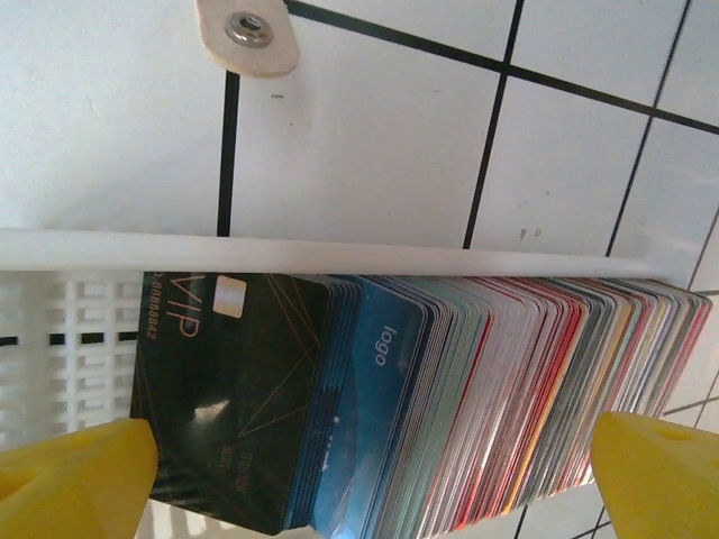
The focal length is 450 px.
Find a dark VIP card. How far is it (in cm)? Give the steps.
Position in the image: (228, 343)
Endpoints: (135, 379), (307, 409)
Apparent size = sqrt((307 - 135)**2 + (409 - 379)**2) = 175 px
True size ~ 5.2 cm
Distance = focal length * true size / apparent size = 450 * 5.2 / 175 = 13.4 cm
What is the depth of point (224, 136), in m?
0.13
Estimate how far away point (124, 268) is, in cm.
9.0
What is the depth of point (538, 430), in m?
0.15
